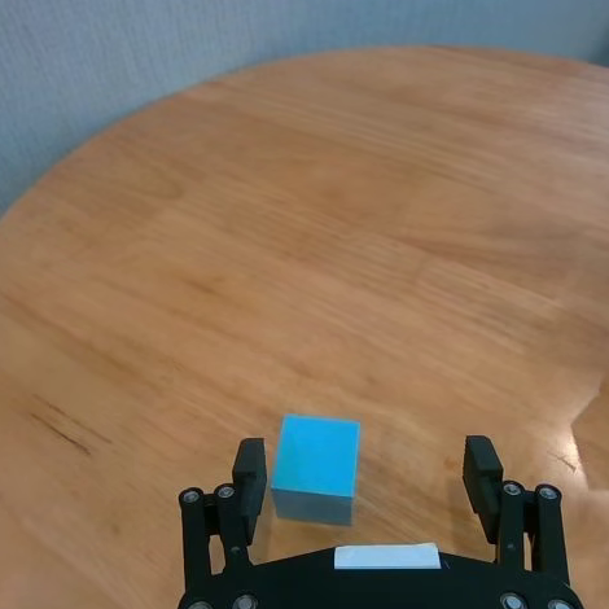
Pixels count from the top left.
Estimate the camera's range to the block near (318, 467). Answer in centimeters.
18.3cm.
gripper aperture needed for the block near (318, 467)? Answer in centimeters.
3.1cm.
